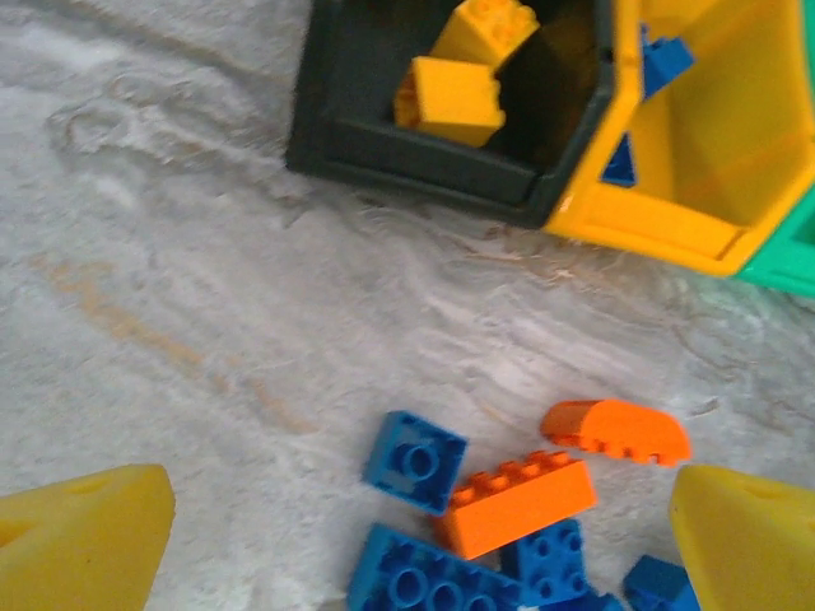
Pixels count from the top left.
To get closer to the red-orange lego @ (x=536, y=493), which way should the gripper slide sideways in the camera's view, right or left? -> Right
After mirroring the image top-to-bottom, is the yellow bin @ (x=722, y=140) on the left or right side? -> Right
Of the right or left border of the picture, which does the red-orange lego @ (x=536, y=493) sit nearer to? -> Right
